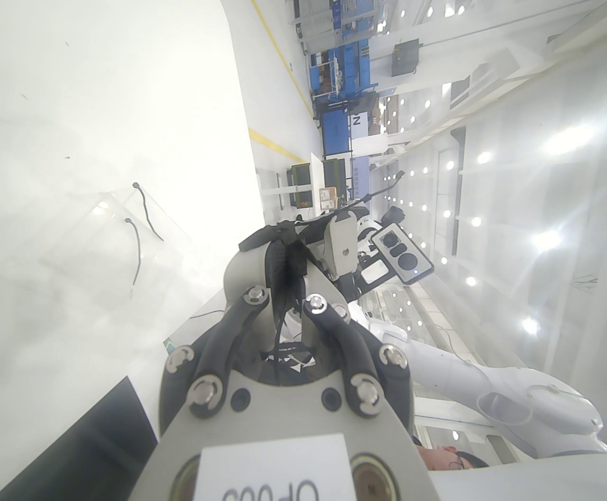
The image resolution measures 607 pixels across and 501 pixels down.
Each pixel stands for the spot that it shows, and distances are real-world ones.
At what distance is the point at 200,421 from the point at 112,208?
0.877ft

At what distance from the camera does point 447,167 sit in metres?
5.210

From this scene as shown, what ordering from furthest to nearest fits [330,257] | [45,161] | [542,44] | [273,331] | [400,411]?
[542,44]
[45,161]
[330,257]
[273,331]
[400,411]

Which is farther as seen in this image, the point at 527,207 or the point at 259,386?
the point at 527,207

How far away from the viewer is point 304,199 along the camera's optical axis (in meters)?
2.962

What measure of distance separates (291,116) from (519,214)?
13.669ft

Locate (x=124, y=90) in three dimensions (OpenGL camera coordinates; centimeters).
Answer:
(-20.2, 19.1, -25.5)

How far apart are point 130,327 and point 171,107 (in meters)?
0.317

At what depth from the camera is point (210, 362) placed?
0.068 metres

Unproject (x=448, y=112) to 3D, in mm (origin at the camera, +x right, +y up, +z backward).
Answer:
(3450, 3004, -4664)

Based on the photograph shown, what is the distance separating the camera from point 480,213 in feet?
14.100

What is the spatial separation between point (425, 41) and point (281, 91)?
3.453 meters

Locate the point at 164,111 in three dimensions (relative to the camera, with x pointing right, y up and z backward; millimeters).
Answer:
(-188, 202, -311)

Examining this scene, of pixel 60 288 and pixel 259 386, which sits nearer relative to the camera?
pixel 259 386

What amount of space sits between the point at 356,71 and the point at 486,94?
8.488 feet

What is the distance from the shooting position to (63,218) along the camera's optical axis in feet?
0.638

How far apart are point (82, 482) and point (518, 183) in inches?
218.16

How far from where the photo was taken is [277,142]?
279.3 cm

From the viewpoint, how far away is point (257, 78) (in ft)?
7.589

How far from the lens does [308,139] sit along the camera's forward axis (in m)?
4.644

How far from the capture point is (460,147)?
190.77 inches

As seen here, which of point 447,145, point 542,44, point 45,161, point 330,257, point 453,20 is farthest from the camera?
point 447,145

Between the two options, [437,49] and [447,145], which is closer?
[437,49]
